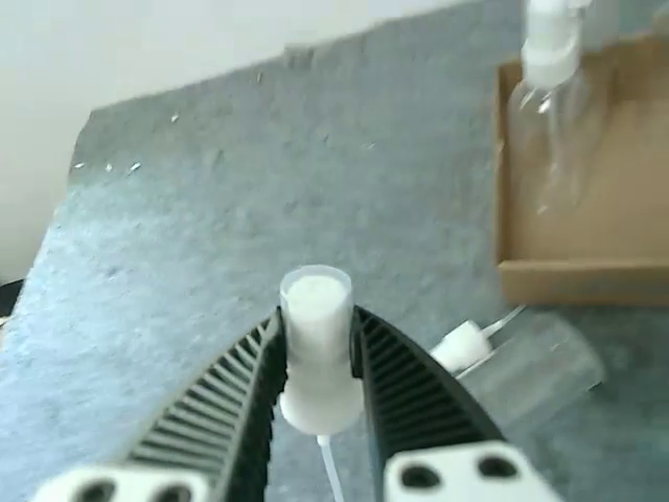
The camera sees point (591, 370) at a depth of 26cm.
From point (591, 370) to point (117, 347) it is 35cm.
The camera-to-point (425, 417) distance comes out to 9cm.
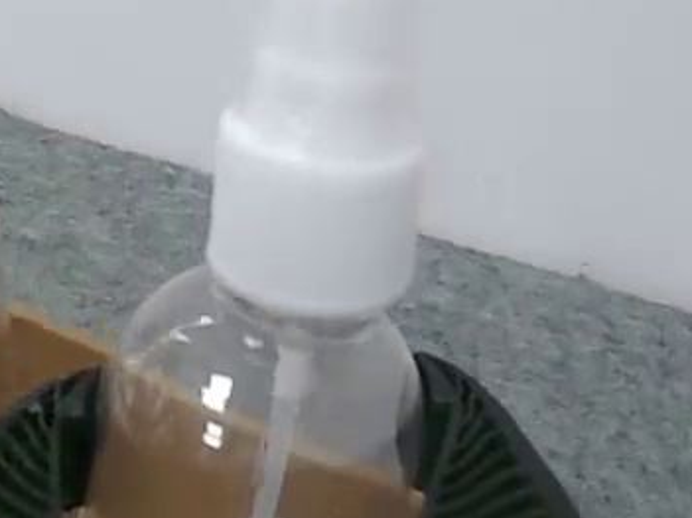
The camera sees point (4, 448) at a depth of 10cm.
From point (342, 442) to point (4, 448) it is 4cm.
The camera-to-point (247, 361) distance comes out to 11cm.
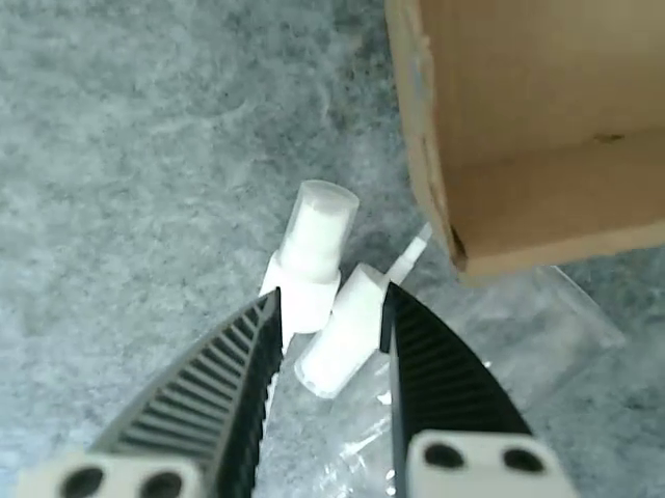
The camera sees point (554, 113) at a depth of 14cm.
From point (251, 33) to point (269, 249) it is 7cm.
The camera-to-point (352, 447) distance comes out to 19cm.
